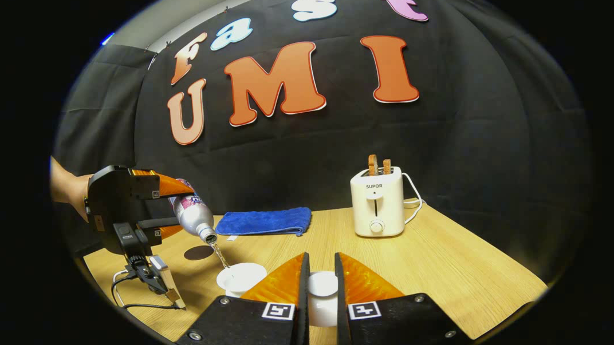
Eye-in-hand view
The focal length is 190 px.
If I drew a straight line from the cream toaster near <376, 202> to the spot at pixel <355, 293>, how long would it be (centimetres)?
~28.1 centimetres.
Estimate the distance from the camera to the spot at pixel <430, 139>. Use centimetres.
~45.5 centimetres.
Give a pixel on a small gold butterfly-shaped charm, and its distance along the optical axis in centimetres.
I can't find the small gold butterfly-shaped charm in this picture.
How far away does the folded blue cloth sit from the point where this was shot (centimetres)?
~52.9 centimetres.
